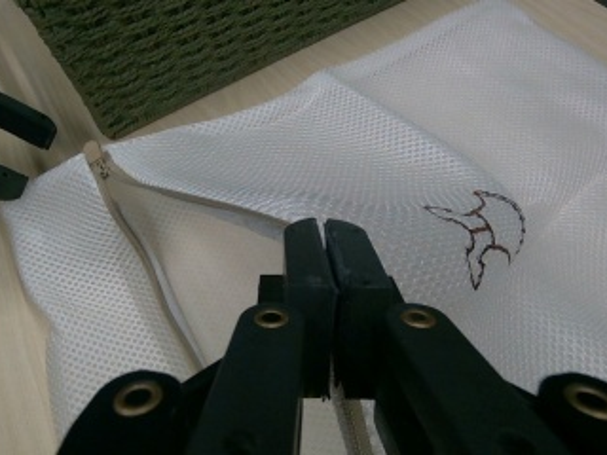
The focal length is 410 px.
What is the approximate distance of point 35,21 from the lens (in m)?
0.225

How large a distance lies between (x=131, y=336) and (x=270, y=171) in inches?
5.49

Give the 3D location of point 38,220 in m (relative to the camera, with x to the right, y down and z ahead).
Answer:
(-0.176, -0.004, 0.265)

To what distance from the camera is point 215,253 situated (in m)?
0.271

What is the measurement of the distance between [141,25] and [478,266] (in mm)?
257

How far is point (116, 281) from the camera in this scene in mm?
254

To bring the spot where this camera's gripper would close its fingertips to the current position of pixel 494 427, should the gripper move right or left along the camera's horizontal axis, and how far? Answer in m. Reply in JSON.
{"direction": "right", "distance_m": 0.018}

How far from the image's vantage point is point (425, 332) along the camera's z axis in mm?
69

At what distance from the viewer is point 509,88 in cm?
32.9

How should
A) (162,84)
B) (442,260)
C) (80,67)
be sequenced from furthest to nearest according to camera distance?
(162,84) → (80,67) → (442,260)

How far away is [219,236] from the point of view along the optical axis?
27.7 cm

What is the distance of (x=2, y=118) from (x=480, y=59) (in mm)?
357

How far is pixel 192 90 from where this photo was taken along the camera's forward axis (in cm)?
32.4

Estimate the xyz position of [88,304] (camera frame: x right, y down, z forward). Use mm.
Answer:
(-134, 48, 251)

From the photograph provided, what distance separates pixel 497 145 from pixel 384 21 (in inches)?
6.57

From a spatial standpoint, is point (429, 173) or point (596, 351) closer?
point (596, 351)

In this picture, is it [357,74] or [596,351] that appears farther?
[357,74]

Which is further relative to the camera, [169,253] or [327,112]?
[327,112]

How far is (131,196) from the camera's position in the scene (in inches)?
11.29

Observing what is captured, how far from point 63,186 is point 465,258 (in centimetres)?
25.8

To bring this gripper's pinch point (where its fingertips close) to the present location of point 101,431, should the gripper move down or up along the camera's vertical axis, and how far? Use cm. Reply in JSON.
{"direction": "down", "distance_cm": 1.9}

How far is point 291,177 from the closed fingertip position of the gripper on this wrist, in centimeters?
18.0

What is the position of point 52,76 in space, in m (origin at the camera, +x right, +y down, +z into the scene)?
(-0.224, -0.134, 0.355)

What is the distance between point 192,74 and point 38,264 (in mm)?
175

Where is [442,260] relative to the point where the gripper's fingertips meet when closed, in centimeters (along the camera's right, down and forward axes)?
(7.0, 1.1, 10.9)

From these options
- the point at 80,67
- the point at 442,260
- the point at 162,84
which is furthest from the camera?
the point at 162,84

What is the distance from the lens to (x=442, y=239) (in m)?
0.227
